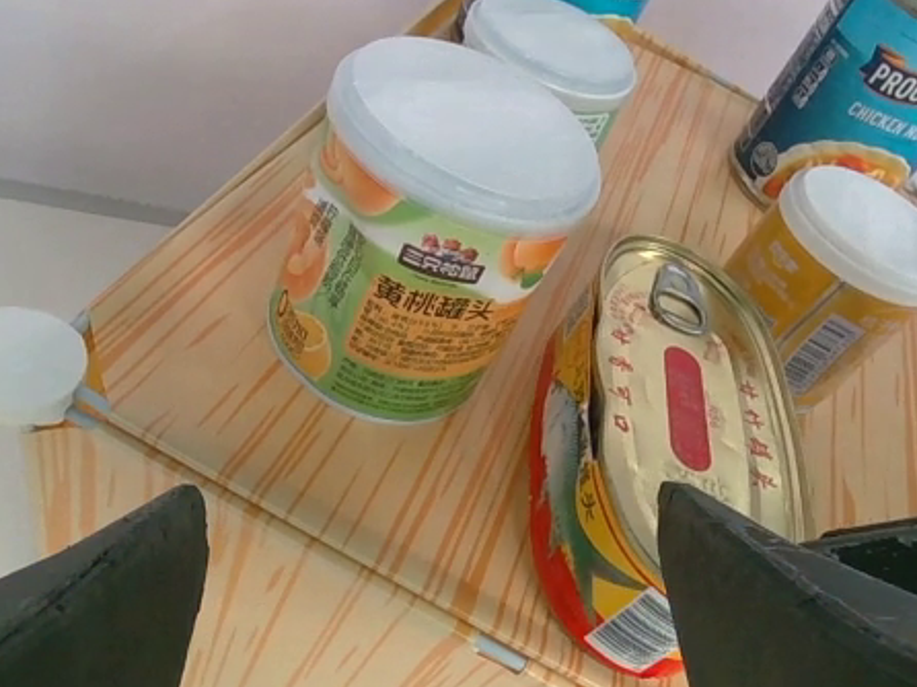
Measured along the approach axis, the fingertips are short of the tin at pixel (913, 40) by 25.4 centimeters.
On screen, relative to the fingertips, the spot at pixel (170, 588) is lower.
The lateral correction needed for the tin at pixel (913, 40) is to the right.
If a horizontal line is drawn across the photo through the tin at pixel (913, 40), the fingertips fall below it.
